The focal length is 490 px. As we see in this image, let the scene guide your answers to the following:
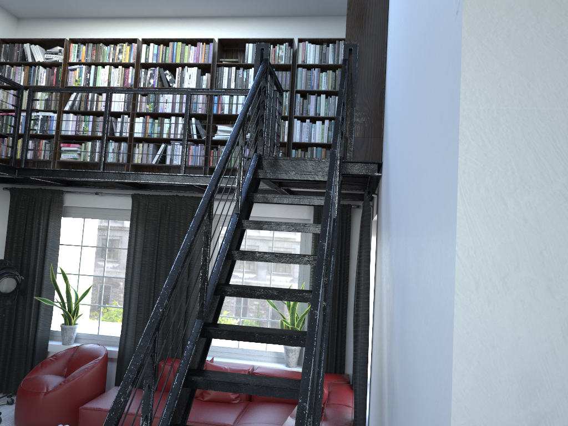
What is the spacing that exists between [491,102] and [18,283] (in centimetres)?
539

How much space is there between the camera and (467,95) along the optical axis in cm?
77

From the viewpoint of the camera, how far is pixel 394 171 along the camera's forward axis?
6.99 feet

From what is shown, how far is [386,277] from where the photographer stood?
91.0 inches

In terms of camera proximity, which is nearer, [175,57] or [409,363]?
[409,363]

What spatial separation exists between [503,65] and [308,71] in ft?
15.4

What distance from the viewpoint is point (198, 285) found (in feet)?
17.7

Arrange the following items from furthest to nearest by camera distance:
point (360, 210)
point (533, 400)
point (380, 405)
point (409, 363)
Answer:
point (360, 210) > point (380, 405) > point (409, 363) > point (533, 400)

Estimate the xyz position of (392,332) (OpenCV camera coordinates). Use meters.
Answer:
(0.41, 0.52, 1.84)

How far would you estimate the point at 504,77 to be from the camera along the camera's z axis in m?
0.76

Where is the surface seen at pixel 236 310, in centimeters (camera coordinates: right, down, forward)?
(-54, 133, 557)

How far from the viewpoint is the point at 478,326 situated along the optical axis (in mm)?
729

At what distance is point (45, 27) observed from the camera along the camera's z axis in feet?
20.1

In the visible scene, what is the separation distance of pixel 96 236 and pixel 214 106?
215 cm

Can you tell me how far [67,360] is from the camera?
526cm

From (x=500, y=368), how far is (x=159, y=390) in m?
4.96

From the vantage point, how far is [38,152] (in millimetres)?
5684

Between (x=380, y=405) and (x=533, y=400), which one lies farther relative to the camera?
(x=380, y=405)

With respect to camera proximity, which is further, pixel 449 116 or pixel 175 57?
pixel 175 57

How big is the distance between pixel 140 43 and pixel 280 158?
3.22 metres

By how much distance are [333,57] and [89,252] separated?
3.65 metres

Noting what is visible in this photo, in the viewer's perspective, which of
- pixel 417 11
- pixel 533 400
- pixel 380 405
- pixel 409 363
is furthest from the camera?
pixel 380 405

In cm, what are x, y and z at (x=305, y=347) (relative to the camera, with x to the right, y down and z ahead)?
(7, 51, 161)
